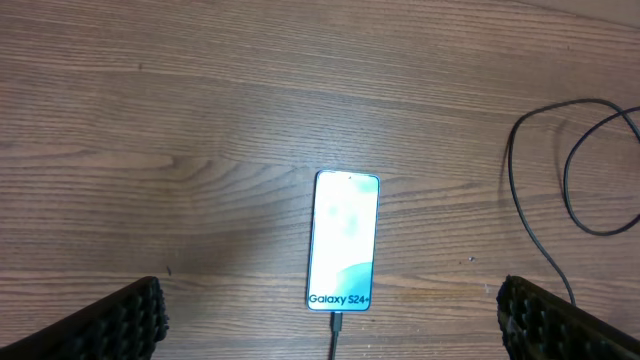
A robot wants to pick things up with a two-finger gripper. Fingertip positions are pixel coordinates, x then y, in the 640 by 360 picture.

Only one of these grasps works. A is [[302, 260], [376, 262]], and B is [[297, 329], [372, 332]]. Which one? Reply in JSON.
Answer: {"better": "A", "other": "off_balance"}

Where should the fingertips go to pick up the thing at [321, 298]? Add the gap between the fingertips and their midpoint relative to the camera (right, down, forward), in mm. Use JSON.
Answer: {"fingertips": [[303, 242], [377, 254]], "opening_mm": 90, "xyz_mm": [24, 79, 378]}

